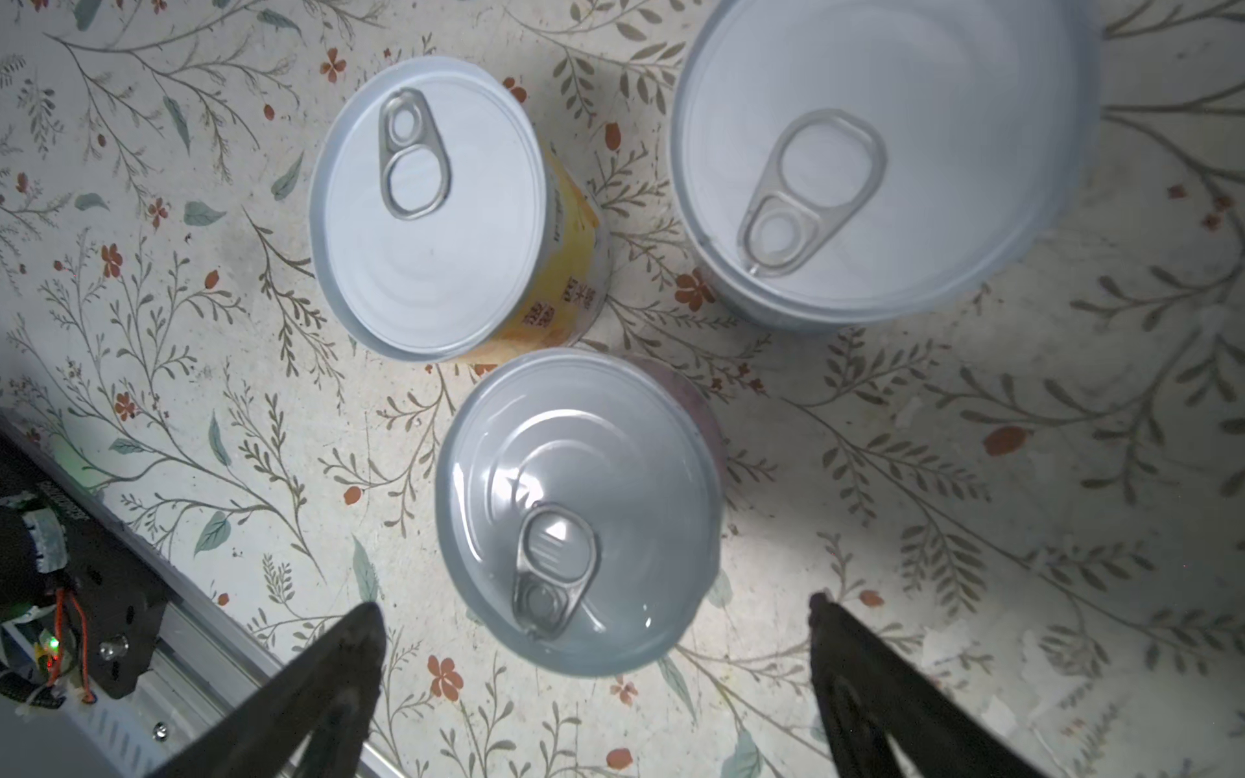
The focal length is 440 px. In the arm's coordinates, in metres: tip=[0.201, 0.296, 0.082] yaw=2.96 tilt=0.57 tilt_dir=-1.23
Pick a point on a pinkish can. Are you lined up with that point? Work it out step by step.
Pinkish can: pixel (580, 513)
Going straight down, the gripper lands at: (609, 604)
Gap right in the picture ≈ -0.008 m
Gap up in the picture ≈ 0.020 m
Picture right, in the arm's axes = (cos(yaw), sin(yaw)) = (cos(2.96), sin(2.96)) = (-0.984, 0.181)
Picture up, in the arm's axes = (-sin(yaw), cos(yaw)) = (-0.181, -0.984)
Move = gap right × picture right + gap up × picture up = -0.008 × (-0.984, 0.181) + 0.020 × (-0.181, -0.984) = (0.004, -0.021) m
Goal = tip + move = (0.201, 0.296) + (0.004, -0.021) = (0.205, 0.275) m
Length of the move = √(0.004² + (-0.021)²) = 0.021 m
Lined up (within 0.02 m)? 0.021 ≥ 0.02, so no
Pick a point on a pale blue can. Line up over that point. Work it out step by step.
Pale blue can: pixel (876, 155)
Going straight down, the gripper lands at: (609, 604)
Gap right in the picture ≈ 0.056 m
Gap up in the picture ≈ 0.093 m
Picture right, in the arm's axes = (cos(yaw), sin(yaw)) = (cos(2.96), sin(2.96)) = (-0.984, 0.181)
Picture up, in the arm's axes = (-sin(yaw), cos(yaw)) = (-0.181, -0.984)
Move = gap right × picture right + gap up × picture up = 0.056 × (-0.984, 0.181) + 0.093 × (-0.181, -0.984) = (-0.072, -0.081) m
Goal = tip + move = (0.201, 0.296) + (-0.072, -0.081) = (0.129, 0.215) m
Length of the move = √((-0.072)² + (-0.081)²) = 0.108 m
Lined up before moving (within 0.02 m)? 0.108 ≥ 0.02, so no
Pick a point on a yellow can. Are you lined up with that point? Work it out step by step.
Yellow can: pixel (431, 208)
Going straight down, the gripper lands at: (609, 604)
Gap right in the picture ≈ -0.048 m
Gap up in the picture ≈ 0.094 m
Picture right, in the arm's axes = (cos(yaw), sin(yaw)) = (cos(2.96), sin(2.96)) = (-0.984, 0.181)
Picture up, in the arm's axes = (-sin(yaw), cos(yaw)) = (-0.181, -0.984)
Move = gap right × picture right + gap up × picture up = -0.048 × (-0.984, 0.181) + 0.094 × (-0.181, -0.984) = (0.030, -0.101) m
Goal = tip + move = (0.201, 0.296) + (0.030, -0.101) = (0.231, 0.195) m
Length of the move = √(0.030² + (-0.101)²) = 0.105 m
Lined up (within 0.02 m)? 0.105 ≥ 0.02, so no
